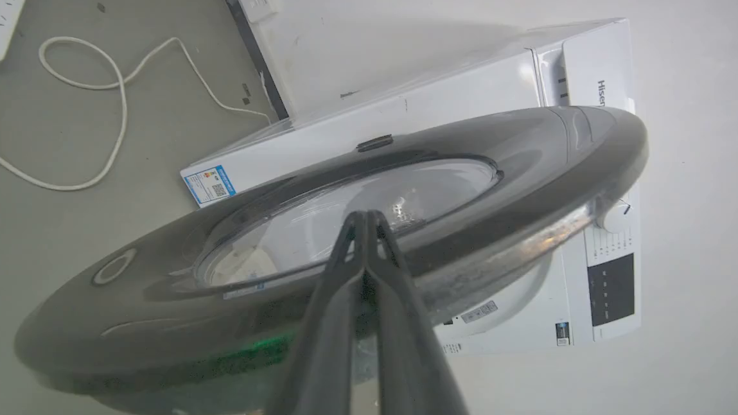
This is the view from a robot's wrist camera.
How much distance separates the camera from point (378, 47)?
Point (378, 47) sits about 39.8 in away.
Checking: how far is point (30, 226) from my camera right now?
The camera is 17.4 in from point (30, 226).
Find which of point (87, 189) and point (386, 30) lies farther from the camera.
Point (386, 30).
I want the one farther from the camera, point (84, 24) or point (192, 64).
Probably point (192, 64).
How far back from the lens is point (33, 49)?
It's about 18.8 in away.
